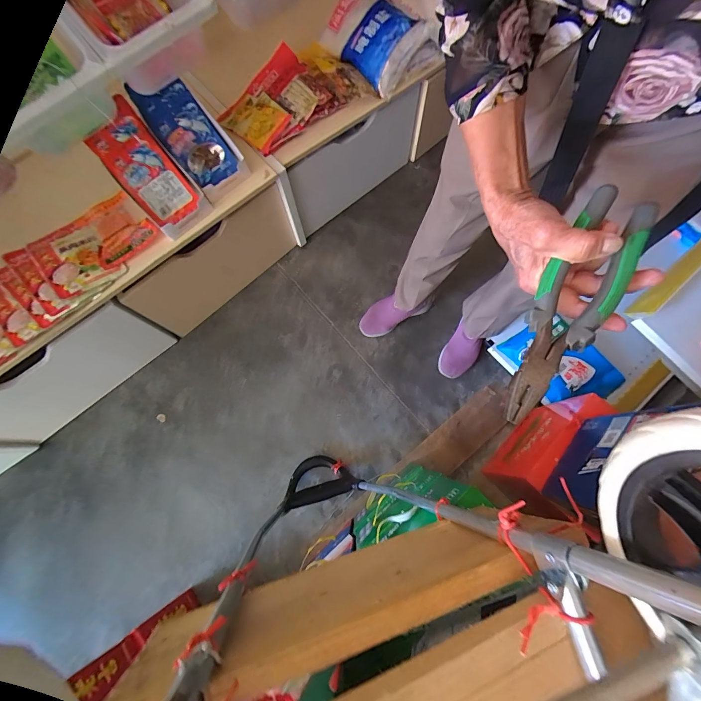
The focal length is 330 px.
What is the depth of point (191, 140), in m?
0.741
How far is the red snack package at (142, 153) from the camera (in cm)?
72.0
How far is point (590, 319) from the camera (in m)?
0.269
